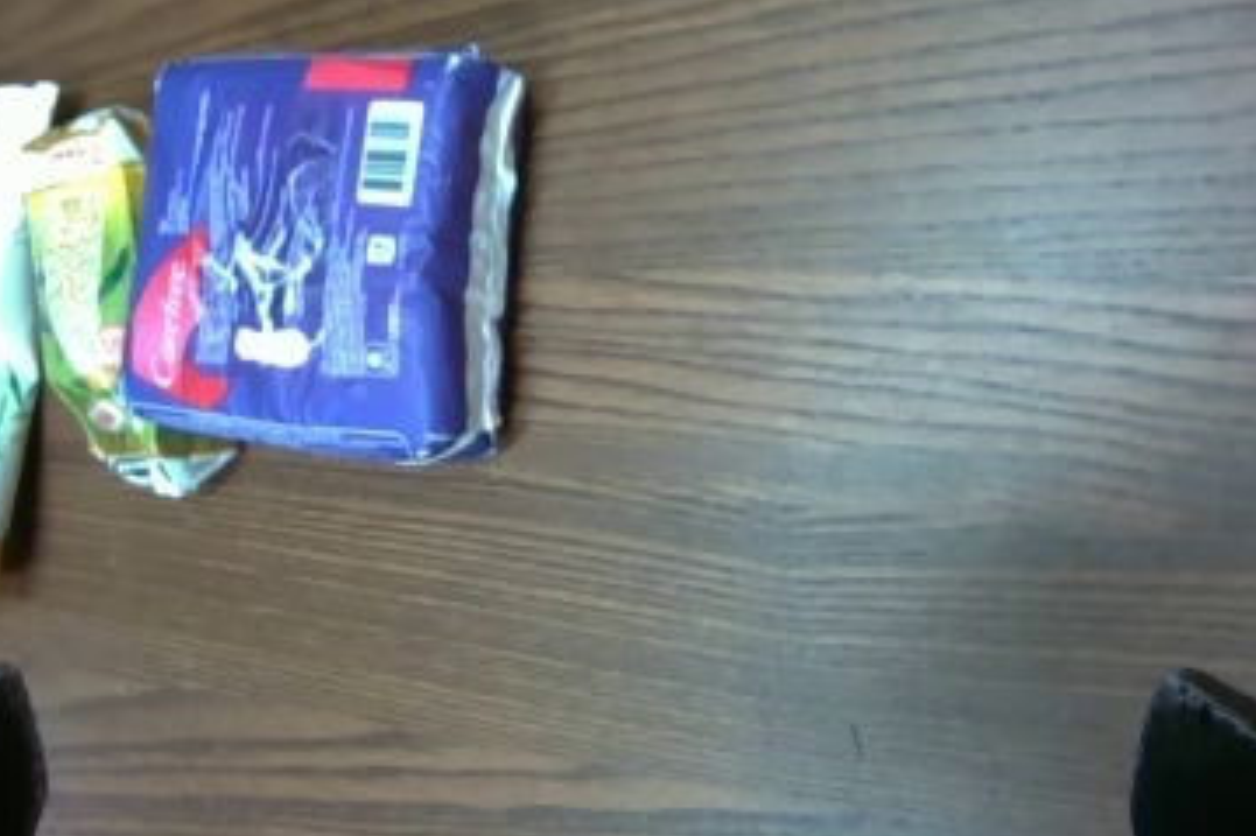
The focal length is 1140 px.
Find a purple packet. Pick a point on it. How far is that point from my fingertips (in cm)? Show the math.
Where the fingertips would meet: at (578, 730), depth ≈ 9.5 cm
Purple packet: at (330, 159), depth ≈ 36.0 cm
Ahead = object depth - fingertip depth = 36.0 - 9.5 = 26.5 cm
Right of the fingertips ≈ -7.9 cm
Down from the fingertips ≈ -8.4 cm
Distance = √(ahead² + right² + down²) = √(26.5² + (-7.9)² + (-8.4)²) = 28.9 cm
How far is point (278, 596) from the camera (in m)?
0.426
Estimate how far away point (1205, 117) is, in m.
0.322
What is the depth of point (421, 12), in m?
0.421
